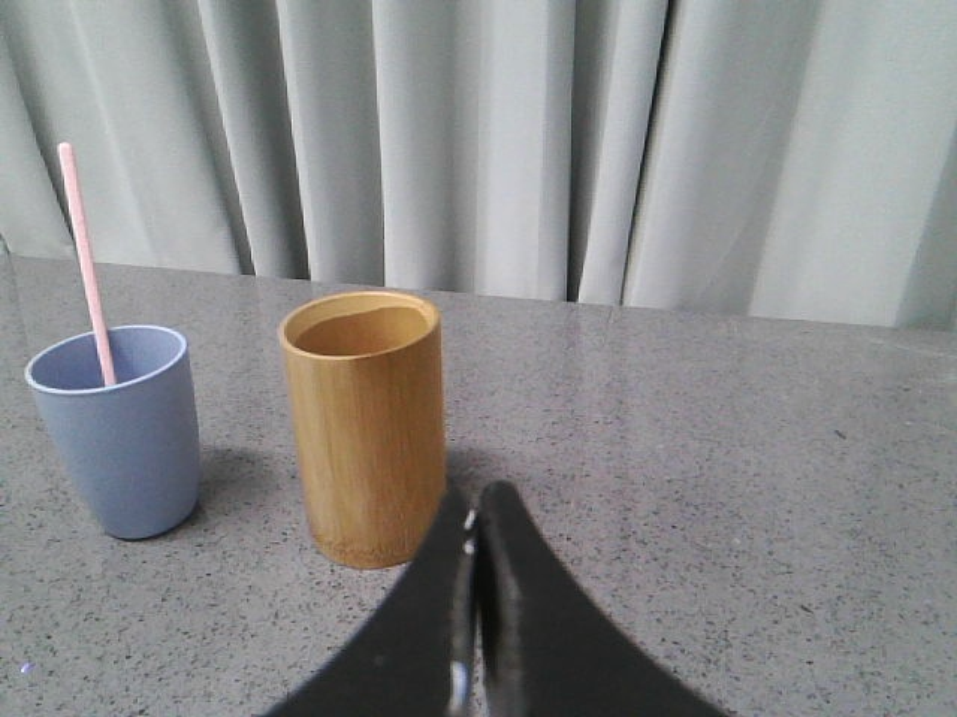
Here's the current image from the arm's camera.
Where should a robot be, right or left of the blue cup, to pull it away from the side edge of the picture it's nearest?
1) left
2) right
Answer: 2) right
Which edge of the photo, left or right, is the blue cup nearer to?
1) left
2) right
Answer: 1) left
